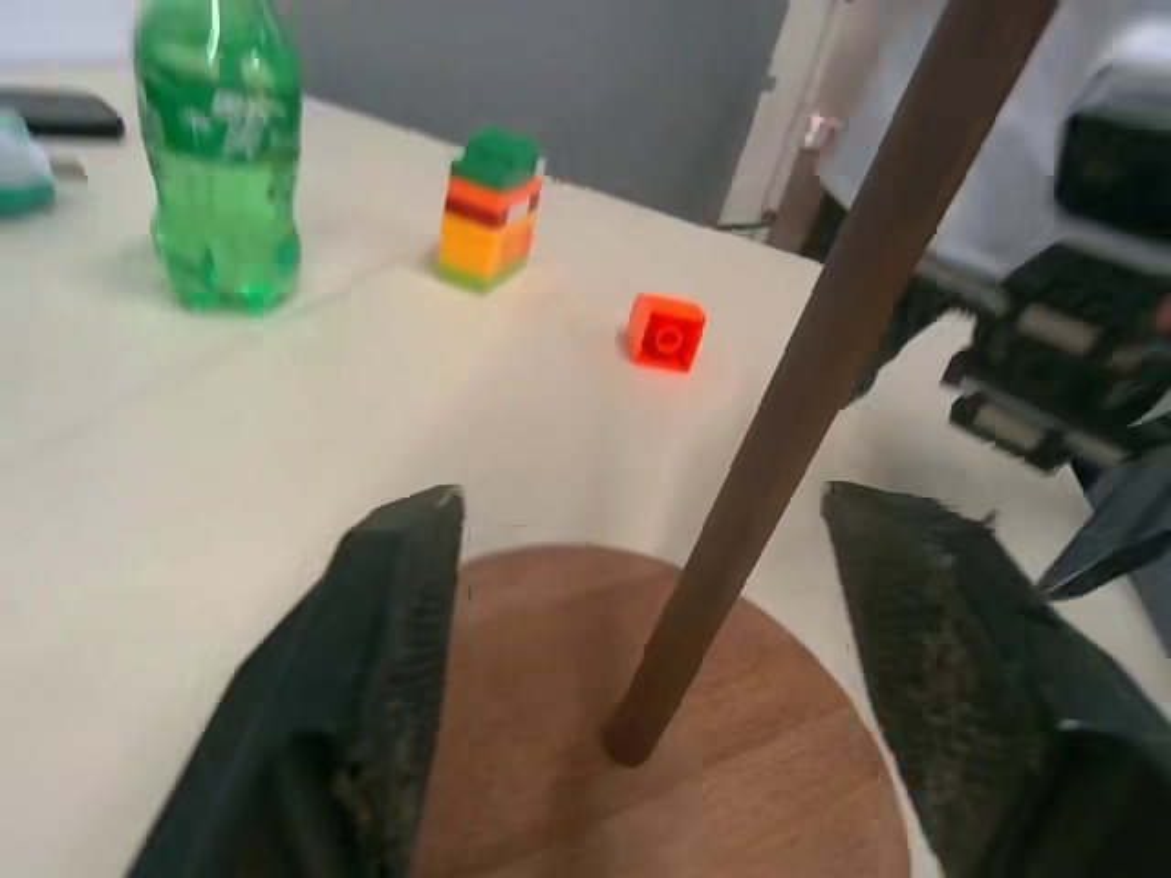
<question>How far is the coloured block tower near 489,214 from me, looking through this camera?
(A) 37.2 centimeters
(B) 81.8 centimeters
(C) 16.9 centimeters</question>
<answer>(A) 37.2 centimeters</answer>
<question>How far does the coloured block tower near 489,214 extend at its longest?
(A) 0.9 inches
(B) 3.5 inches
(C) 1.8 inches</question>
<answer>(B) 3.5 inches</answer>
